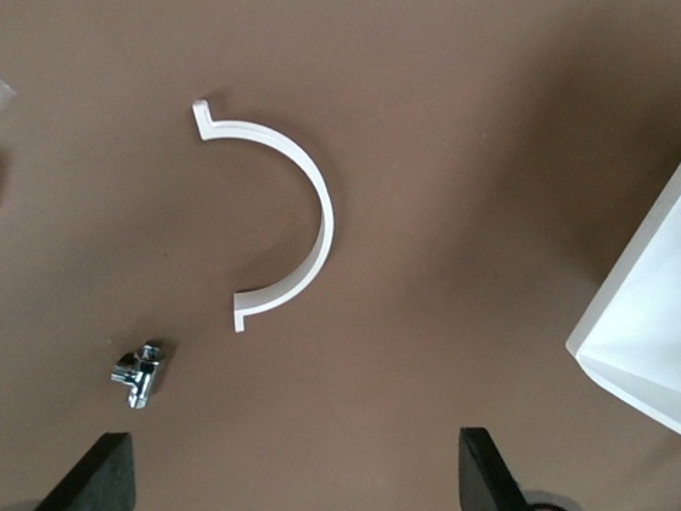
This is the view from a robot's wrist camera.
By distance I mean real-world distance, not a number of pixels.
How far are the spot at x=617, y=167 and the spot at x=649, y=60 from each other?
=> approx 3.5 inches
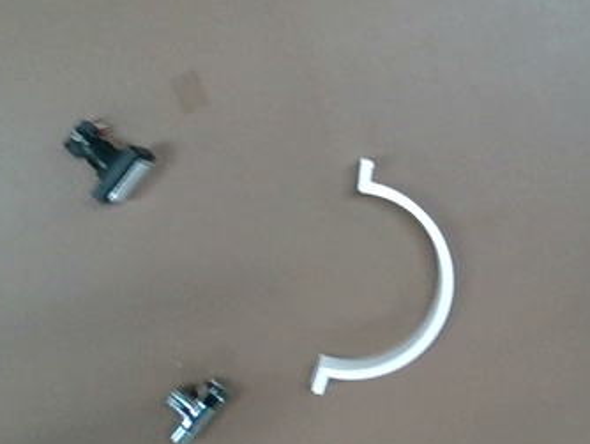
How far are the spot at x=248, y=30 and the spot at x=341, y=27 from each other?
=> approx 2.9 inches
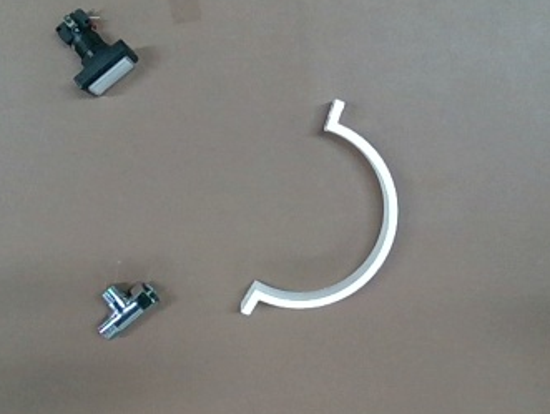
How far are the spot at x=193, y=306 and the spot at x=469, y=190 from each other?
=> approx 10.1 inches
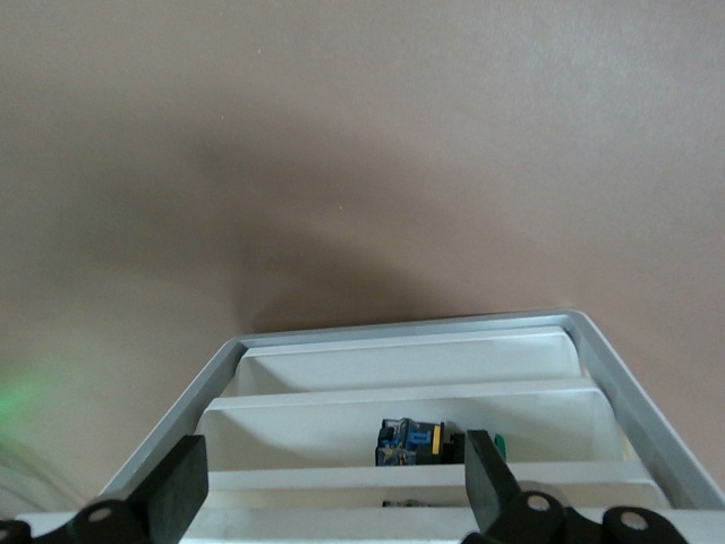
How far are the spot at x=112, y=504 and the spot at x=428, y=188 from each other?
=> approx 10.1 inches
